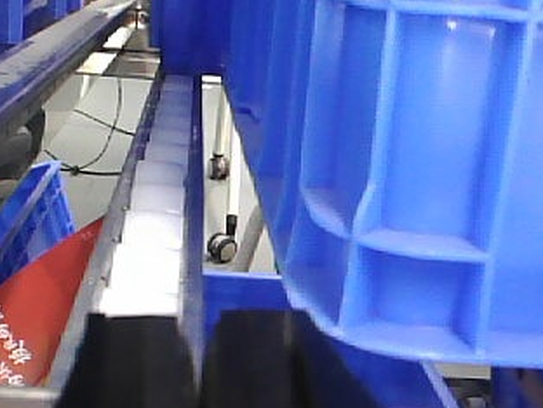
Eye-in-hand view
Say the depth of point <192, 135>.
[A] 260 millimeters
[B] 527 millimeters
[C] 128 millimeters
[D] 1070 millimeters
B
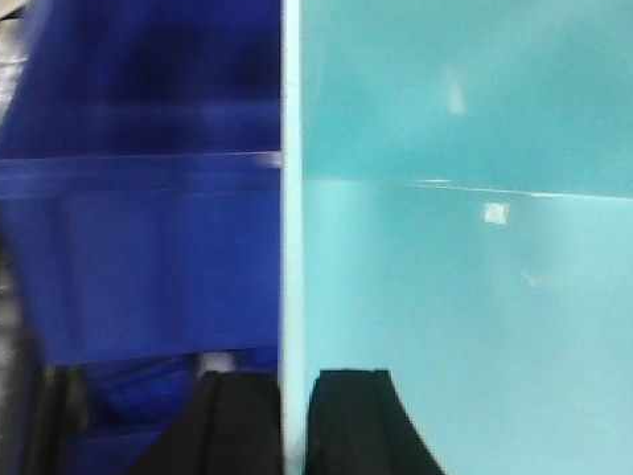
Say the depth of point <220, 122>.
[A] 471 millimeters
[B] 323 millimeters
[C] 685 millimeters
C
